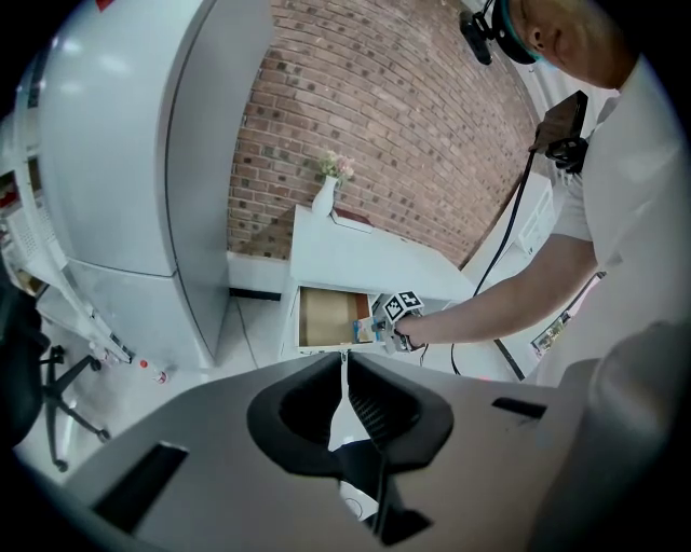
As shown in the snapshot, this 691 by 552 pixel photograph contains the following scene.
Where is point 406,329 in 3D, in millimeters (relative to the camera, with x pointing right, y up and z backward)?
(146, -136, -378)

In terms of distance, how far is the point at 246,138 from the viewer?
59.2 cm

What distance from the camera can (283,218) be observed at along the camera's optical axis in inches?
36.44

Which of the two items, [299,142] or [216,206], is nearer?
[216,206]

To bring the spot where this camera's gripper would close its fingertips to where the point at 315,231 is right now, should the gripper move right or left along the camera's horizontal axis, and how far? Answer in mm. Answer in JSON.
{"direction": "left", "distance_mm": 144}

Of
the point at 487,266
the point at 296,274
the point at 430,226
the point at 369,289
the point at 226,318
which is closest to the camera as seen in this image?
the point at 296,274

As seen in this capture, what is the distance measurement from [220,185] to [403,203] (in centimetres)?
108.6

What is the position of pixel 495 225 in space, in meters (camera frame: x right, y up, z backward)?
(1.690, 0.557, -1.449)

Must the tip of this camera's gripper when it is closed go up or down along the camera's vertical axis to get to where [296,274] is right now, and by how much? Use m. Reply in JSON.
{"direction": "up", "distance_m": 0.053}

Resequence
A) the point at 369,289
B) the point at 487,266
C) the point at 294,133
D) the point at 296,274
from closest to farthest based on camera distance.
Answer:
the point at 296,274
the point at 369,289
the point at 294,133
the point at 487,266

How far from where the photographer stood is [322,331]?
627 mm

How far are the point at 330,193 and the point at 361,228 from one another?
0.251 metres

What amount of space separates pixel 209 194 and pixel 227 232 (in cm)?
45.5

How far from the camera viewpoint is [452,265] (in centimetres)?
131.3

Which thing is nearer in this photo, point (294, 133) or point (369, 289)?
point (369, 289)

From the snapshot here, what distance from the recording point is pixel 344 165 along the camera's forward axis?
27.85 inches

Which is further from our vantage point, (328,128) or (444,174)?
(444,174)

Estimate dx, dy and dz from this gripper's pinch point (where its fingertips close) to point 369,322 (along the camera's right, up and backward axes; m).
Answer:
(0.077, -0.130, -0.486)

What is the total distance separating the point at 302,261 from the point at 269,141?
0.696 meters

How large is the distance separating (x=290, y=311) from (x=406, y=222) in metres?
1.055

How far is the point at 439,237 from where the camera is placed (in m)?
1.405

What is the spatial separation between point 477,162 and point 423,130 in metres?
0.631

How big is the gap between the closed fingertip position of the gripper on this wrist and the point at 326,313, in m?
0.580

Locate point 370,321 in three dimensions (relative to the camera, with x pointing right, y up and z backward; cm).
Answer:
(8.9, -17.8, -59.3)

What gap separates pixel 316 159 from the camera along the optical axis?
76.0 cm

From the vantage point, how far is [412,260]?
93.8 cm

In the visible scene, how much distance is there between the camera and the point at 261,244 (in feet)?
3.252
